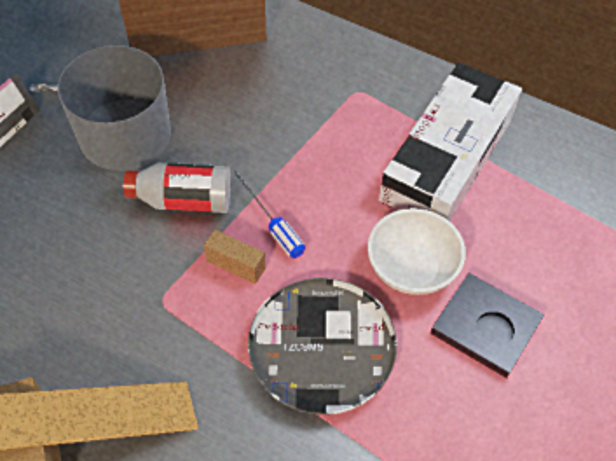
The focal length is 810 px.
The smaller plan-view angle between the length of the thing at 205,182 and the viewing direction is 88 degrees.
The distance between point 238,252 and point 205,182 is 8.8 centimeters.
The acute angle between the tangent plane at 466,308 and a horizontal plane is 0 degrees.
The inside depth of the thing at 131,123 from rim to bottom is 8.1 centimeters.
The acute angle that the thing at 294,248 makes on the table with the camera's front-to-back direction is 35 degrees.
